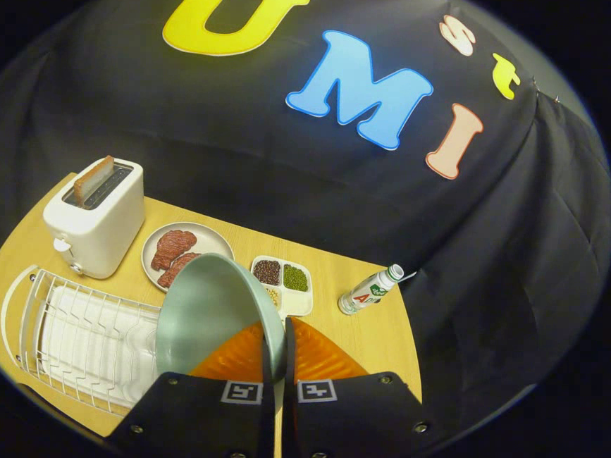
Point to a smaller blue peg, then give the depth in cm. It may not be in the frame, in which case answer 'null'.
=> null
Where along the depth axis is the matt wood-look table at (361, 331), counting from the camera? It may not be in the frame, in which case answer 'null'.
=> Roughly 53 centimeters.
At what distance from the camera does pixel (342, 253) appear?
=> Roughly 89 centimeters.
